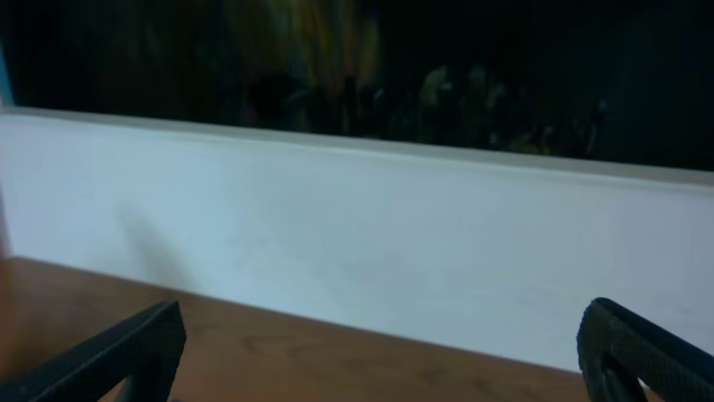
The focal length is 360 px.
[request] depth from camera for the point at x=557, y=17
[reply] About 23.9 in.
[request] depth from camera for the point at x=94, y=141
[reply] About 30.3 in.
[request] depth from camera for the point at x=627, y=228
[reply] About 22.7 in.
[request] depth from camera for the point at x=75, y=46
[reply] About 32.3 in.
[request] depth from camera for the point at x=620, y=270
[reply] About 23.5 in.
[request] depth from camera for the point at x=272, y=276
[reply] About 29.8 in.
